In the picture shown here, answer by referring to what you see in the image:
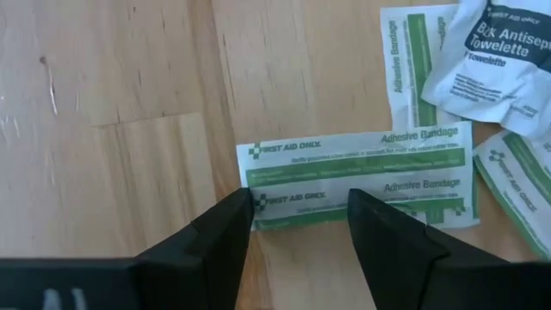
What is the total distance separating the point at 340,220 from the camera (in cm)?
9.6

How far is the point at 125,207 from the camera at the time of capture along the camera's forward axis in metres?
0.095

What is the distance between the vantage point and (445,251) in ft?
0.204

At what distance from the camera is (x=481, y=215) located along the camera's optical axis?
9.6 centimetres

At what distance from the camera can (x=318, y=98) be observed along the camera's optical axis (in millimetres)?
93

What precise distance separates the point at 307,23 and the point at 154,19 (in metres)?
0.052

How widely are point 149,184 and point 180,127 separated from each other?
2.2 cm

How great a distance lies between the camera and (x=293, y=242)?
0.094 meters

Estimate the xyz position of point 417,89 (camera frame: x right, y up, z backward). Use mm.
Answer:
(48, 23, -94)

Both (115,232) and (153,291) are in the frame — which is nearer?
(153,291)

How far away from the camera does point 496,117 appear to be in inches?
3.59

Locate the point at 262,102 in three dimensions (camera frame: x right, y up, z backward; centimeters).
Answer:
(-0.5, 1.8, -9.2)

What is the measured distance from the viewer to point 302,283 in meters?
0.095

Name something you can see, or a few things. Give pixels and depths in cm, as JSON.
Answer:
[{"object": "adhesive bandage strip", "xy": [362, 176], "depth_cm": 9.5}]

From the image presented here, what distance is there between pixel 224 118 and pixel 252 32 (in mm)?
31

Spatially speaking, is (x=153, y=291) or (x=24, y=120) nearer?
(x=153, y=291)

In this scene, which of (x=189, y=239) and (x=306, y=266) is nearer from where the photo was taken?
(x=189, y=239)

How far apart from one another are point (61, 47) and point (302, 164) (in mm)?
90
